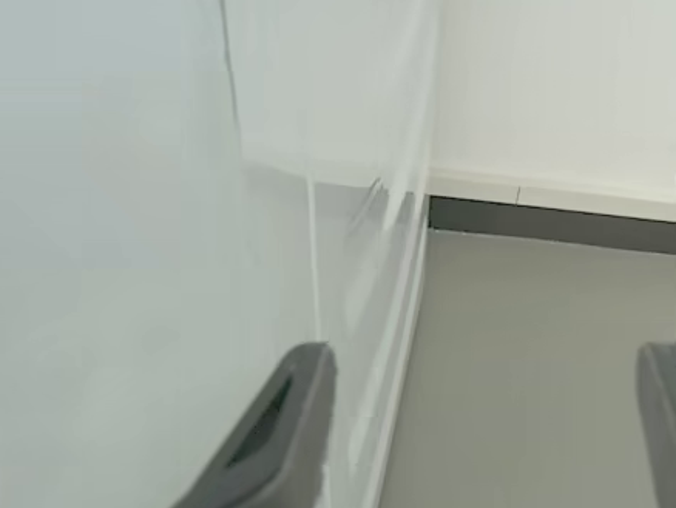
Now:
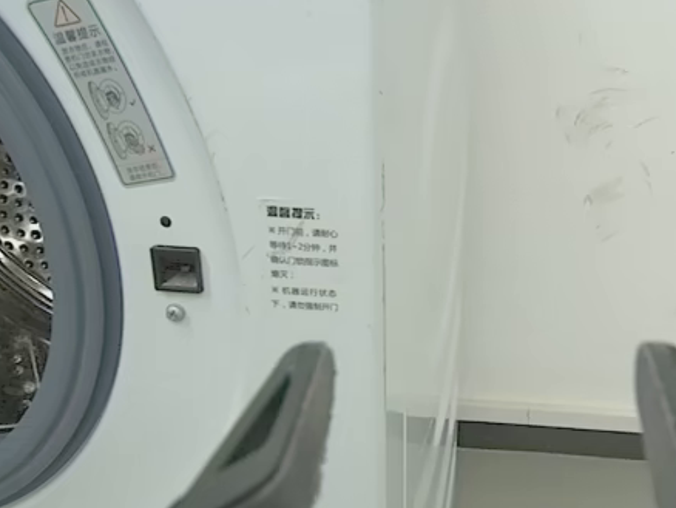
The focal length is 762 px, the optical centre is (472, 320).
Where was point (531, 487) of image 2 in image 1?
[515, 279]
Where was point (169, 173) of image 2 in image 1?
out of view
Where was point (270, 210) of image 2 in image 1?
out of view
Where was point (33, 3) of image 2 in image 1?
out of view
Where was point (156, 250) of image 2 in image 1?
out of view
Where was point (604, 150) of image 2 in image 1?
out of view
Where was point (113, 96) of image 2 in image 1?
out of view
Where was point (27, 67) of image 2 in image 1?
out of view
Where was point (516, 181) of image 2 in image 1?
out of view
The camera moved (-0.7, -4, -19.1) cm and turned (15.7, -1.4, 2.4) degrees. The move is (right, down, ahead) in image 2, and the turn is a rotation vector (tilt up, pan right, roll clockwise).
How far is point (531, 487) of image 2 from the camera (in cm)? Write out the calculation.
Same point in image 1: (515, 279)
Lens distortion: small
With the camera's turn undone = (515, 279) rotated by (-15.7, 1.4, -2.4) degrees = (538, 488)
Parallax in x = 538 - 531 = 7 px, too small to triangulate
Estimated depth ~ 100.9 cm
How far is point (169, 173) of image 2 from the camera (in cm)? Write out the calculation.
Same point in image 1: out of view, so can't triangulate
Estimated depth ~ 33.6 cm
